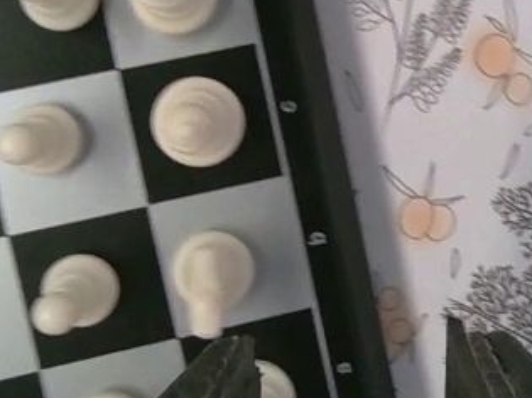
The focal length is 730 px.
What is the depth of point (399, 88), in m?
0.19
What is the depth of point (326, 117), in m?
0.17
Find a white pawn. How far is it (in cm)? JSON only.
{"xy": [80, 290], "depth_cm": 15.9}
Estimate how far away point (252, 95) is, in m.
0.17
